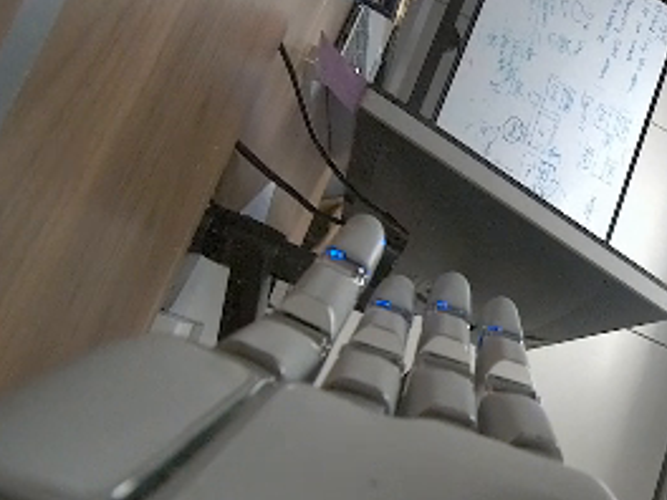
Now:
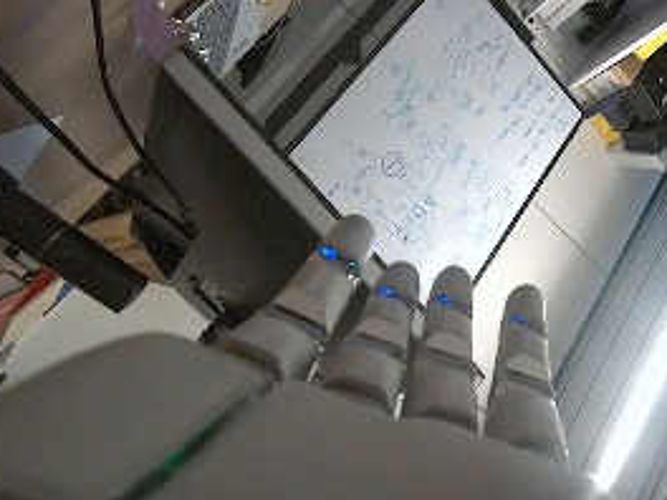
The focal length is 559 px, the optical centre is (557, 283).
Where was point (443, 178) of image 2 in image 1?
[560, 127]
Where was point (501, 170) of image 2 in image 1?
[613, 101]
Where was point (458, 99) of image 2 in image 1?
[556, 45]
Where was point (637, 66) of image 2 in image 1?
out of view
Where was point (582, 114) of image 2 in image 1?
out of view
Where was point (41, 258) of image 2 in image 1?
hidden
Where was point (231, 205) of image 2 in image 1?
[431, 207]
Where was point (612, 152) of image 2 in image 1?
out of view
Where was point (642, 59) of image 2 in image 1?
out of view
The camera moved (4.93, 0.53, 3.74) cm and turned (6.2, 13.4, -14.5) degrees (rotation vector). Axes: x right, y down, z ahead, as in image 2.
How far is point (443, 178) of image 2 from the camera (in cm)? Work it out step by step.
Match in image 1: (560, 127)
Lens distortion: small, but non-square pixels can throw off triangulation
Depth ≈ 204.0 cm
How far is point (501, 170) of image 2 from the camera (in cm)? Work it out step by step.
Match in image 1: (613, 101)
Lens distortion: small, but non-square pixels can throw off triangulation
Depth ≈ 215.2 cm
